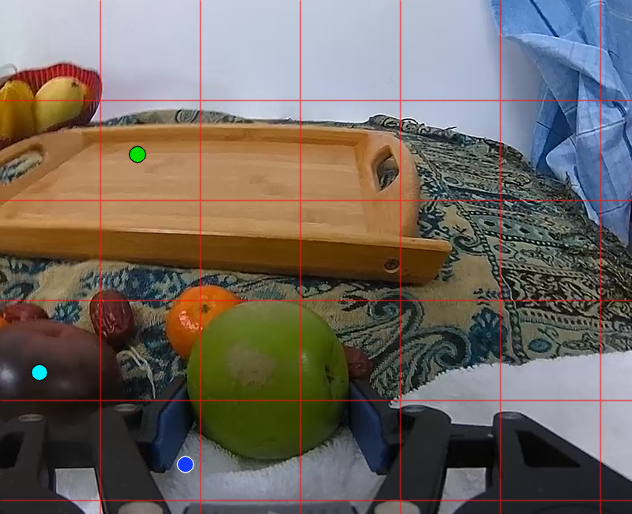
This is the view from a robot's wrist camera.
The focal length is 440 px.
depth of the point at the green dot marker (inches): 16.3
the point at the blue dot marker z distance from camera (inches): 4.9
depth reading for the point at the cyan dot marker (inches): 5.1
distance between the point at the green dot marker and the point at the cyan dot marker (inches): 13.0
